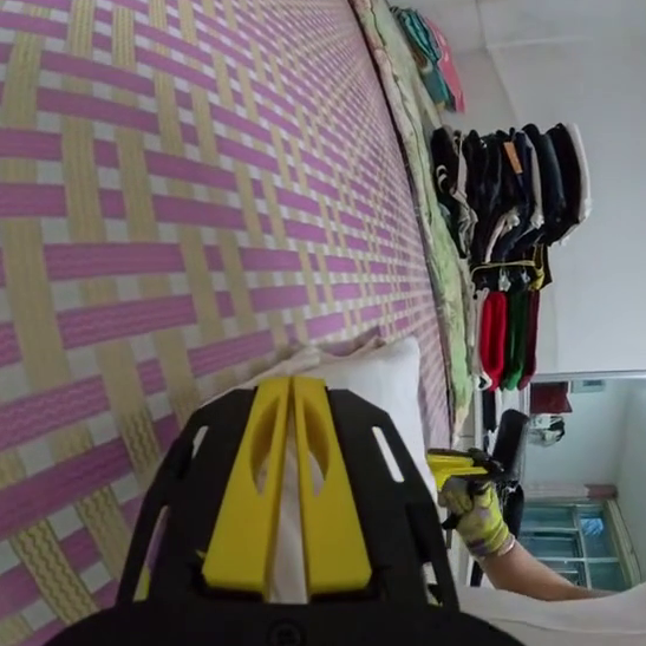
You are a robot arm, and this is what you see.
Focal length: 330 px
If you stretched a string from pixel (200, 502) straight to pixel (447, 167), how long would it be?
37.0 inches
Measure the straight-line distance from pixel (93, 383) to pixel (173, 142).
4.5 inches
In this picture, how far from the camera is pixel (102, 169)?
4.1 inches
